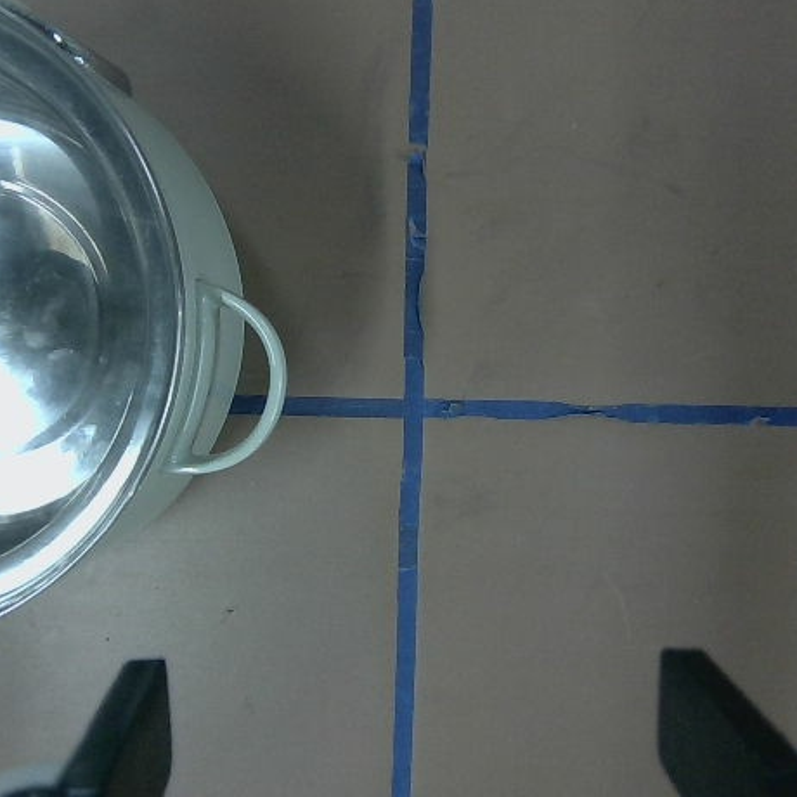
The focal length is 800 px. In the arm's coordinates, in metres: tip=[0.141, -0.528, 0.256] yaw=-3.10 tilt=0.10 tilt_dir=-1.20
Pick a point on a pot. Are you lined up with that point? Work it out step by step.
Pot: at (19, 311)
Going straight down, the gripper lands at: (390, 495)
Gap right in the image ≈ -0.165 m
Gap up in the image ≈ 0.093 m
Image right, in the arm's axes = (cos(yaw), sin(yaw)) = (cos(-3.10), sin(-3.10)) = (-0.999, -0.042)
Image up, in the arm's axes = (-sin(yaw), cos(yaw)) = (0.042, -0.999)
Move = gap right × image right + gap up × image up = -0.165 × (-0.999, -0.042) + 0.093 × (0.042, -0.999) = (0.169, -0.086) m
New position = tip + move = (0.141, -0.528) + (0.169, -0.086) = (0.310, -0.614) m
Length of the move = √(0.169² + (-0.086)²) = 0.190 m
Lined up (within 0.02 m)? 0.190 ≥ 0.02, so no
